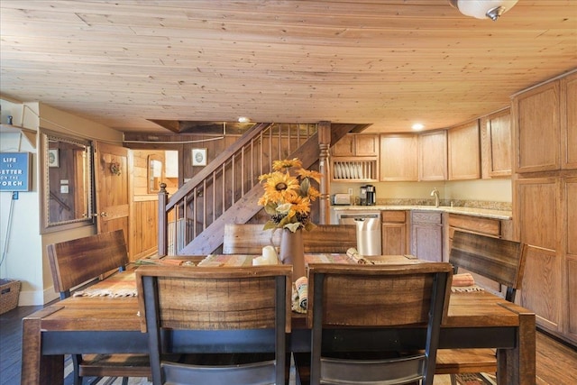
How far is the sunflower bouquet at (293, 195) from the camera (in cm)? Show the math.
Endpoints: (294, 158), (293, 232)
Physical size: about 35.2 cm
Size in pixels = sqrt((294 - 293)^2 + (232 - 158)^2) = 74 px
Focal length: about 300 px
Distance = focal length * physical size / size in pixels = 300 * 35.2 / 74 = 142.7 cm
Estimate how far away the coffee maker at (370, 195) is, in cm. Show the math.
Endpoints: (370, 184), (370, 205)
Physical size: about 35.7 cm
Size in pixels = 205 - 184 = 21 px
Distance = focal length * physical size / size in pixels = 300 * 35.7 / 21 = 510.0 cm
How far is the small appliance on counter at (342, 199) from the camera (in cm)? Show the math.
Endpoints: (332, 199), (350, 199)
Physical size: about 30.6 cm
Size in pixels = 350 - 332 = 18 px
Distance = focal length * physical size / size in pixels = 300 * 30.6 / 18 = 510.0 cm
